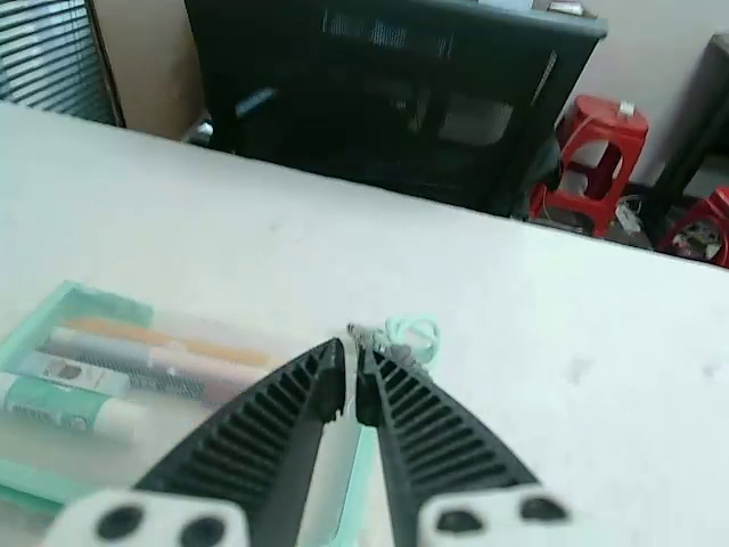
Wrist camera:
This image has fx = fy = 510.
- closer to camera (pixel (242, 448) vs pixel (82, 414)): pixel (242, 448)
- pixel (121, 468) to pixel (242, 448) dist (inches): 8.3
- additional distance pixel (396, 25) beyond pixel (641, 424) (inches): 5.6
